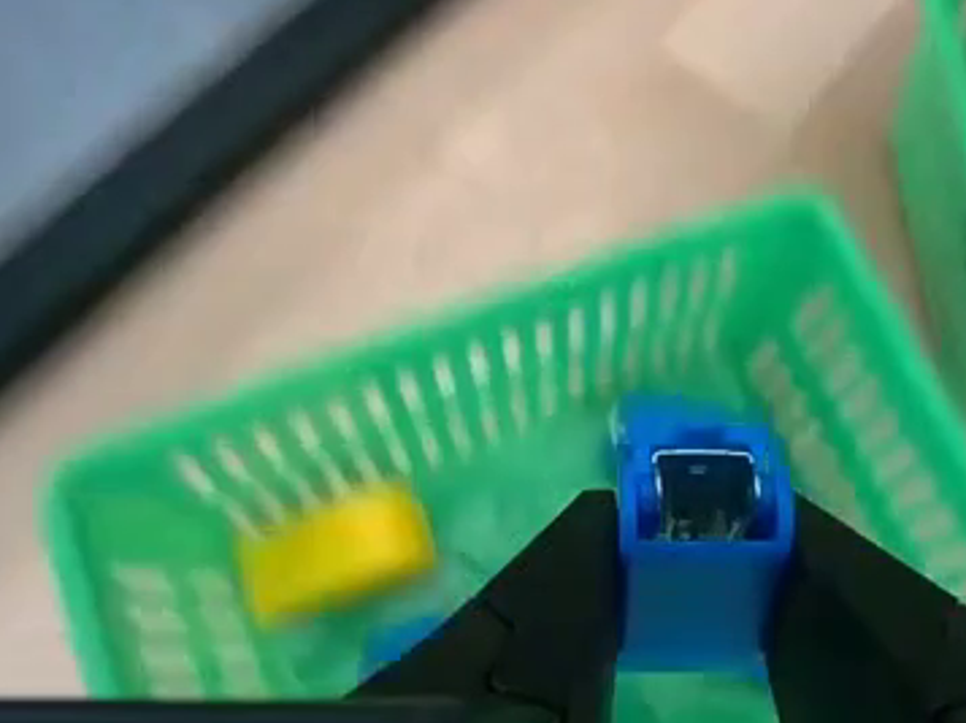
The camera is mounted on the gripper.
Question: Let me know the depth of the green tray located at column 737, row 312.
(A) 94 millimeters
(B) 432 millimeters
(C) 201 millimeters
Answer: (C) 201 millimeters

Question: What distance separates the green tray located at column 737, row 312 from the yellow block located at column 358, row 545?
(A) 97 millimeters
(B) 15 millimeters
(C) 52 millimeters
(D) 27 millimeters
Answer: (A) 97 millimeters

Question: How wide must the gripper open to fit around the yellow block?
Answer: 19 millimeters.

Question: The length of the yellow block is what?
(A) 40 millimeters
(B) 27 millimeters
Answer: (A) 40 millimeters

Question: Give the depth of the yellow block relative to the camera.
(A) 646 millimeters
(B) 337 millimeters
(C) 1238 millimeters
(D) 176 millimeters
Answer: (D) 176 millimeters

